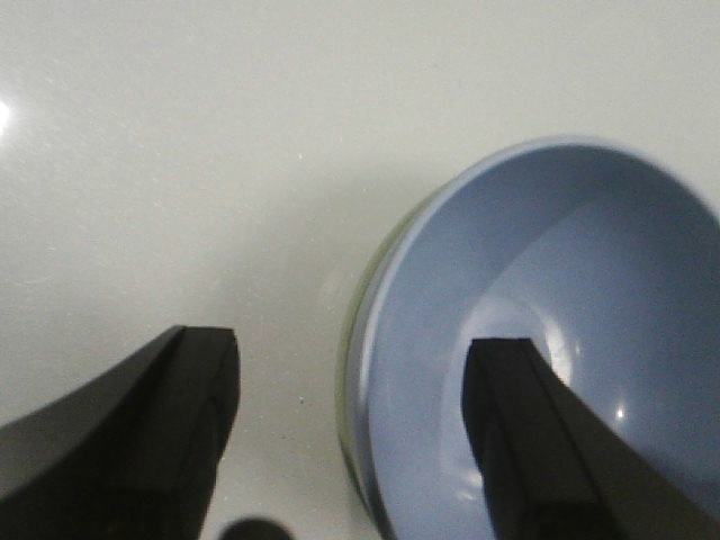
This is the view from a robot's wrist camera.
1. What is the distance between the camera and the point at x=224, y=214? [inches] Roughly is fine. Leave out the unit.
8
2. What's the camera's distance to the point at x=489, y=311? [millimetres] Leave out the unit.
197
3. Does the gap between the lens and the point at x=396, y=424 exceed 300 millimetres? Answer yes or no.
No.
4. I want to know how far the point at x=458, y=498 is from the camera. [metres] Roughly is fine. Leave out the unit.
0.18
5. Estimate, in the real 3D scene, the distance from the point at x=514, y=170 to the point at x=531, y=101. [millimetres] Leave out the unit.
80
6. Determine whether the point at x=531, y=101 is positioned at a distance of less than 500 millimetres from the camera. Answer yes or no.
Yes.
